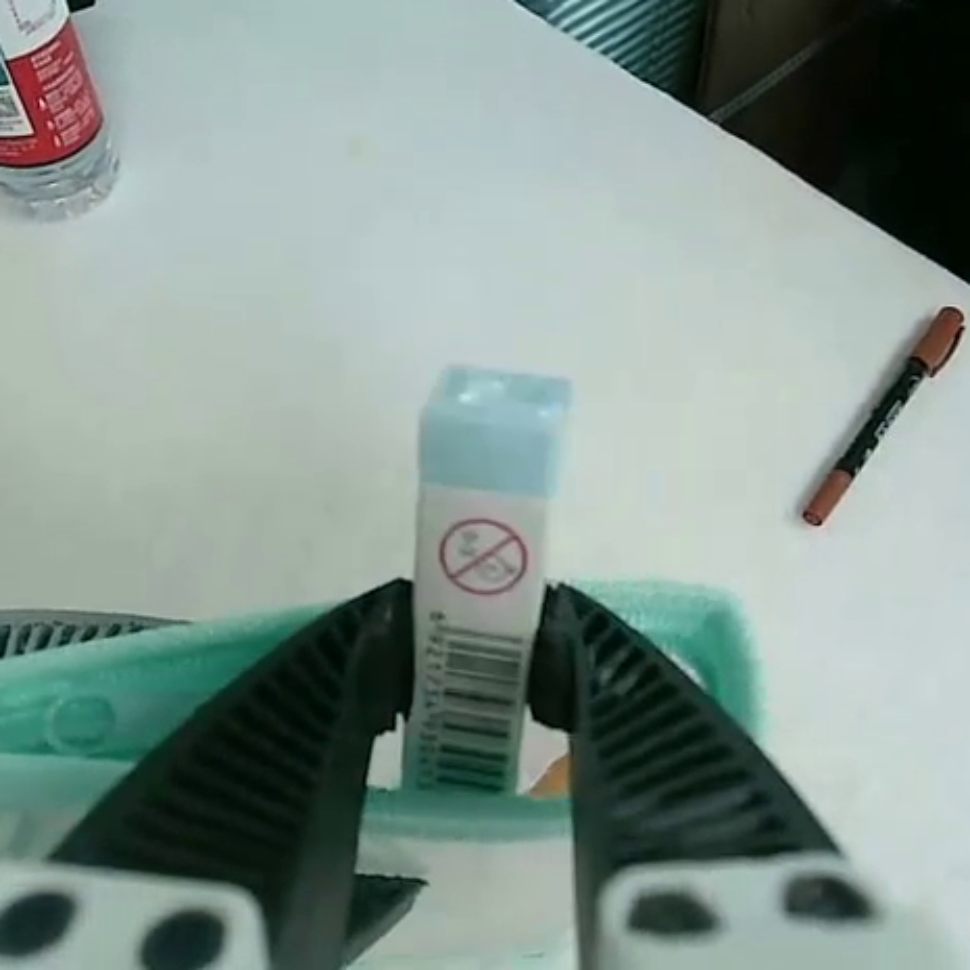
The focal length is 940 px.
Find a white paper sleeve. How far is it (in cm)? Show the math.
Position in the image: (485, 520)
Edges: (416, 636), (533, 642)
Apparent span = √((533 - 416)² + (642 - 636)²) = 117 px
True span ≈ 1.6 cm
Depth = focal length · true span / apparent span = 940 · 1.6 / 117 = 12.9 cm
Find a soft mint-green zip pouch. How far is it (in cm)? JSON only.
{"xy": [84, 718], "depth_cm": 14.5}
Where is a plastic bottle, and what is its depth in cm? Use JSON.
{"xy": [11, 82], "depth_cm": 38.4}
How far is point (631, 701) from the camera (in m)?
0.107
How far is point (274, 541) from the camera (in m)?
0.362
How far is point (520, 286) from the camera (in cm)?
43.8
